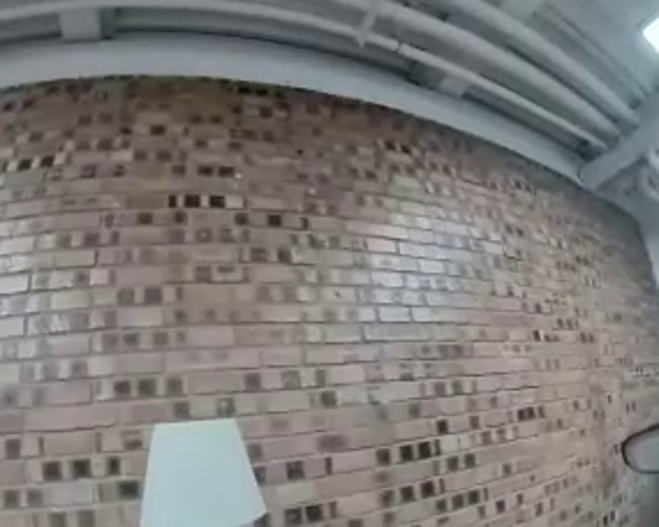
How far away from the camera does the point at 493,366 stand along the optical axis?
1159mm

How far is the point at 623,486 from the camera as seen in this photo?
118.7cm

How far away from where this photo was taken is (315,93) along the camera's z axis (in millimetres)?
1501

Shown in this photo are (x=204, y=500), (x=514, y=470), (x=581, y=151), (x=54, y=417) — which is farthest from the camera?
(x=581, y=151)

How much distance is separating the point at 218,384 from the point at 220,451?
34.9cm

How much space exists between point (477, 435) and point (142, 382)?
103.1 centimetres

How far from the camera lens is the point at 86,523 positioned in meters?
0.536

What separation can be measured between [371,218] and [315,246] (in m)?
0.253

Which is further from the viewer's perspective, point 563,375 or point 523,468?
point 563,375

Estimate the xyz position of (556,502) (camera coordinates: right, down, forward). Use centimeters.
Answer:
(91.3, 84.4, 99.5)

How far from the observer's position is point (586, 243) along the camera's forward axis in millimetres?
1871

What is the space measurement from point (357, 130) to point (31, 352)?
134.8 cm

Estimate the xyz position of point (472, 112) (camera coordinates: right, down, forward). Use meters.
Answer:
(0.770, -0.868, 1.942)

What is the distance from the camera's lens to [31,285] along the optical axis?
0.769m

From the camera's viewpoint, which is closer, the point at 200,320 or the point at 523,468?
the point at 200,320

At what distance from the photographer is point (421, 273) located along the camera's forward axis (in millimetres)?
1224

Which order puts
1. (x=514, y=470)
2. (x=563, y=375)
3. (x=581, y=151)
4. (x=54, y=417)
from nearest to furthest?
(x=54, y=417)
(x=514, y=470)
(x=563, y=375)
(x=581, y=151)

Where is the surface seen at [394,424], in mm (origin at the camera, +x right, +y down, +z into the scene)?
(194, 450, 918)

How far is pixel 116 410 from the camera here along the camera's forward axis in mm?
695

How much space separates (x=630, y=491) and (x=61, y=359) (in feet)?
7.961

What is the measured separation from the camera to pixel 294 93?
145.5 centimetres

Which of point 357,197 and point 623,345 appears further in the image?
point 623,345

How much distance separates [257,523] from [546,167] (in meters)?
2.394
